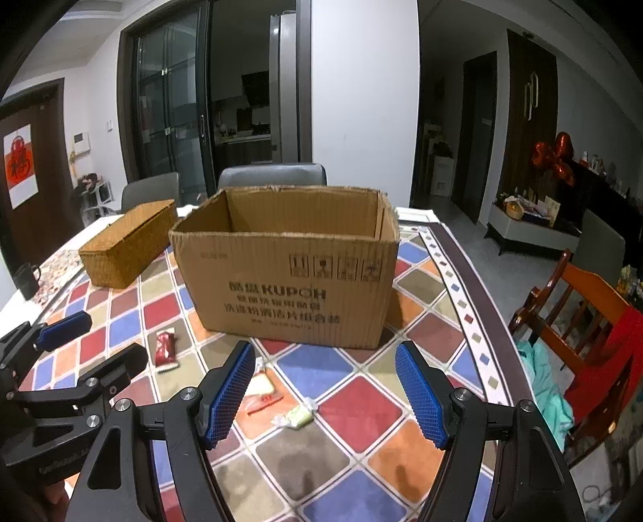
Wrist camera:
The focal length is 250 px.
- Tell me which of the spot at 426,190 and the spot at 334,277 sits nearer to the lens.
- It's the spot at 334,277.
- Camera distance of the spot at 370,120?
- About 114.0 cm.
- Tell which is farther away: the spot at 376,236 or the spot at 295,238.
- The spot at 376,236 is the farther one.
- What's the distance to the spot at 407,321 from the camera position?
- Depth: 32.4 cm.
